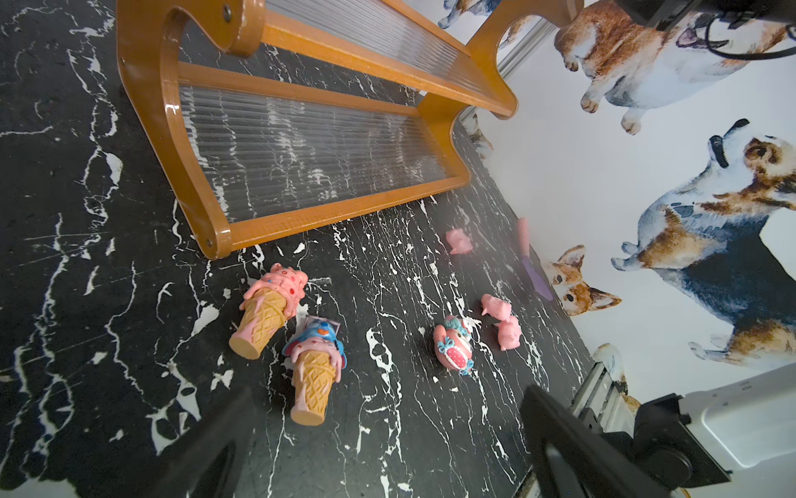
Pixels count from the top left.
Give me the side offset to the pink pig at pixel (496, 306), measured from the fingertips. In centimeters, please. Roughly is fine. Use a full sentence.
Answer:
For the fingers to line up with the pink pig at pixel (496, 306), the hand should shift 16 centimetres right.
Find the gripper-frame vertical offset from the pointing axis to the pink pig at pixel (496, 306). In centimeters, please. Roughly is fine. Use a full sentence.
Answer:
The TCP, moving up or down in the gripper frame to center on the pink pig at pixel (496, 306), needs to go 18 centimetres down.
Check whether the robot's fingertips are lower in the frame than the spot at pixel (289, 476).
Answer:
No.
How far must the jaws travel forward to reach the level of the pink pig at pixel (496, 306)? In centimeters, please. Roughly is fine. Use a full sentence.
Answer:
To be level with the pink pig at pixel (496, 306), the gripper must still advance 27 centimetres.
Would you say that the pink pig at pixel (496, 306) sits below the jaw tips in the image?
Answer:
No.
